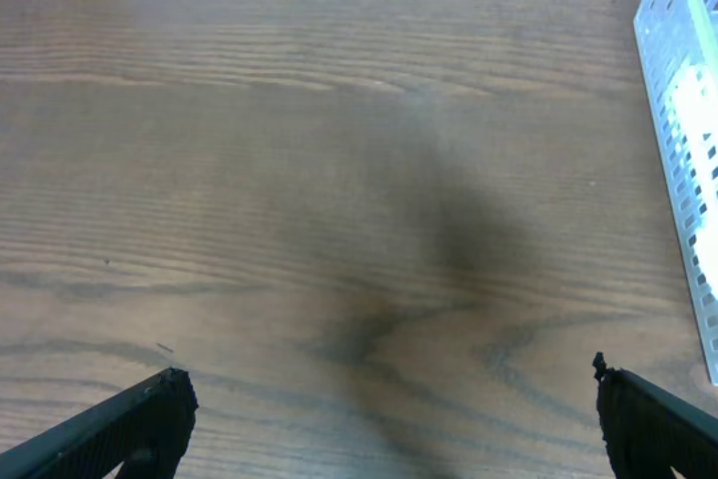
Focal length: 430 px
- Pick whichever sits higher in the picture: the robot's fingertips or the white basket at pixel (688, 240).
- the white basket at pixel (688, 240)
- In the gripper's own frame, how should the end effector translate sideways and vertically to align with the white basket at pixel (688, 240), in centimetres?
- right 20.0 centimetres, down 5.5 centimetres
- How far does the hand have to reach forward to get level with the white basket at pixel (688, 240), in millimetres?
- 189 millimetres
